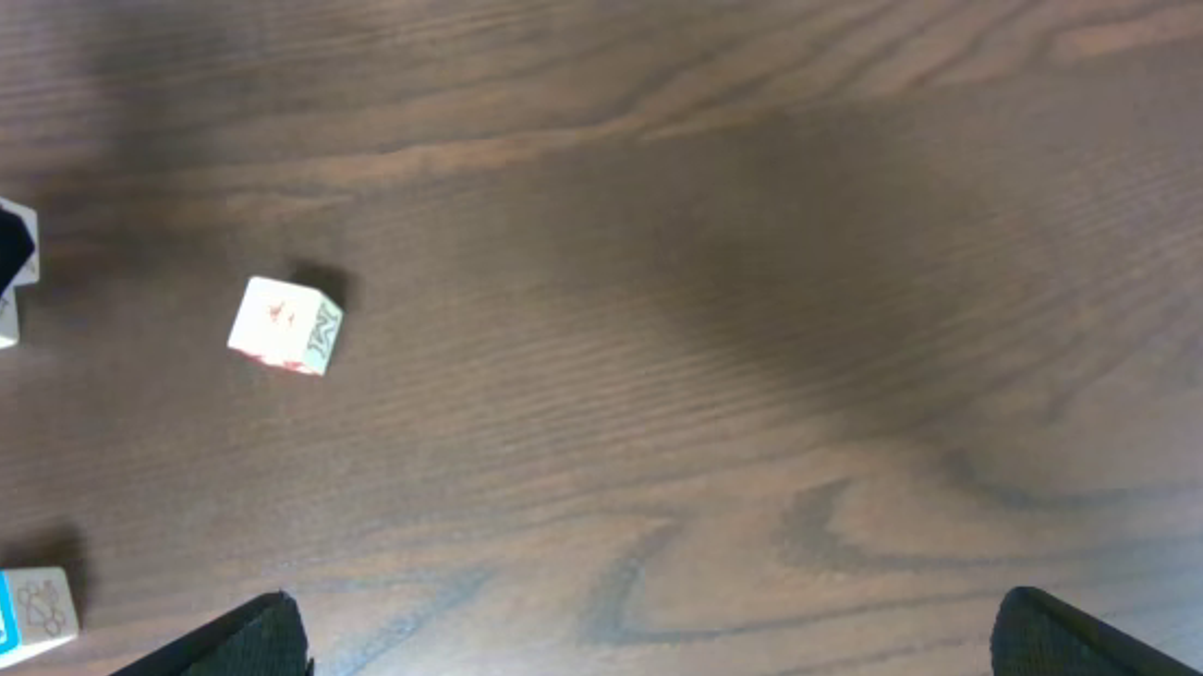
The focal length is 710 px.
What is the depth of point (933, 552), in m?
0.31
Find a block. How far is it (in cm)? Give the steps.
Pixel: (288, 319)
Opposite edges: (273, 366), (300, 287)
Span in the image = √((300 - 273)² + (366 - 287)²) = 83 px
Real span ≈ 3.3 cm
Distance from the camera = focal length · real span / span in the image = 710 · 3.3 / 83 = 28.2 cm
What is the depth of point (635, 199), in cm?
33.8
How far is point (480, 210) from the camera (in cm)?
33.1
